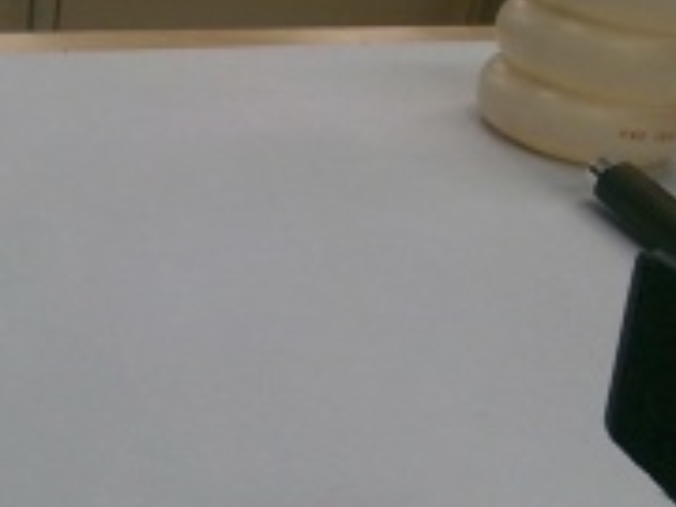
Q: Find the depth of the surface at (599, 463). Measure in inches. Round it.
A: 9
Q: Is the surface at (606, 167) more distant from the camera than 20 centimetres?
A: yep
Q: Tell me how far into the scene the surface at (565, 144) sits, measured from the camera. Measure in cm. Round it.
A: 41
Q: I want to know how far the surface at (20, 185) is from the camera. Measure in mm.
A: 296
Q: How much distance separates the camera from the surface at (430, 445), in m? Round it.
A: 0.22
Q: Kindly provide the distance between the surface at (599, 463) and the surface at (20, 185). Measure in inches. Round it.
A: 8
